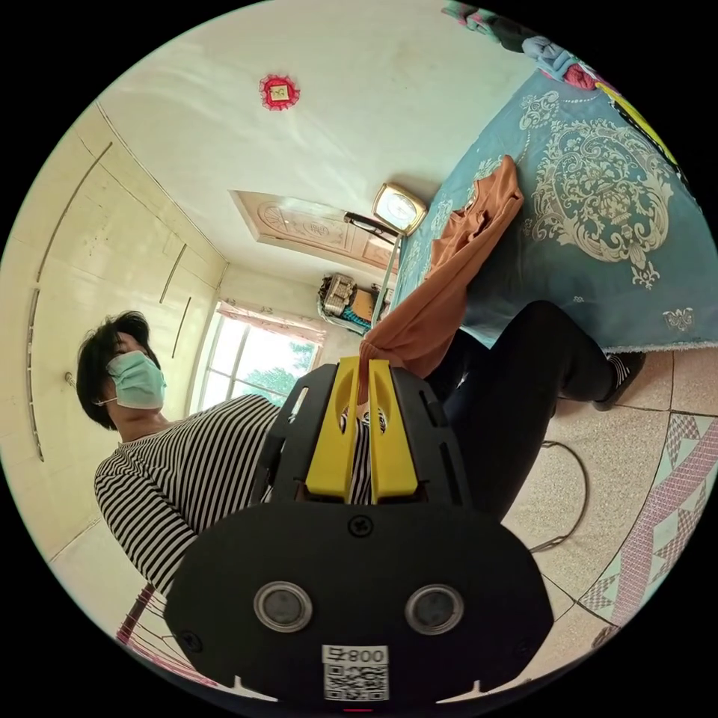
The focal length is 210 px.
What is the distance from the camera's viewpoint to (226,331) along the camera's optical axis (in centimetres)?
411.6

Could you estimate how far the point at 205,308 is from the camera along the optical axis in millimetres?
3627

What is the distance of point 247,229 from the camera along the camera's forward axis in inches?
96.67

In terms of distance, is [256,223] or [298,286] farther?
[298,286]

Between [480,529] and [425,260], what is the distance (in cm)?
138.6

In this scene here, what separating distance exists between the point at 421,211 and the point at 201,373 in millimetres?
5070

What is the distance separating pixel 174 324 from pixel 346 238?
10.878 feet

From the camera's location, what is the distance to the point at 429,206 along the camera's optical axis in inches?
51.66

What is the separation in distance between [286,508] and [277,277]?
4636mm

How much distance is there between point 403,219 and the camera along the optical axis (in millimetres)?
1570

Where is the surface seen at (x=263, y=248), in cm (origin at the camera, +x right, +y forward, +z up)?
(-163.9, 297.4, 193.7)

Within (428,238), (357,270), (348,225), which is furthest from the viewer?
(357,270)

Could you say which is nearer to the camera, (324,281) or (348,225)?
(348,225)

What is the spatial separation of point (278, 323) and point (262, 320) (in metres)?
0.357

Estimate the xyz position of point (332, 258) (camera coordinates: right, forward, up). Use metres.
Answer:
(-0.447, 2.955, 1.624)

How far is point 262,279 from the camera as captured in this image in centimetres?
389.8

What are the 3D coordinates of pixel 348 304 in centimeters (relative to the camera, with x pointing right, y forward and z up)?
(-21.6, 345.0, 101.1)

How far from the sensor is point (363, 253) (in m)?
2.749

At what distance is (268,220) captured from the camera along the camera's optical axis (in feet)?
7.625

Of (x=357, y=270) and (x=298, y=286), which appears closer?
(x=357, y=270)

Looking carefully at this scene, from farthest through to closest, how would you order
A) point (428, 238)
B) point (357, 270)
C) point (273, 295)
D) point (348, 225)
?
point (273, 295) > point (357, 270) > point (348, 225) > point (428, 238)

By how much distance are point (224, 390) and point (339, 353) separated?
113.37 inches

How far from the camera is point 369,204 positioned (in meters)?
1.611
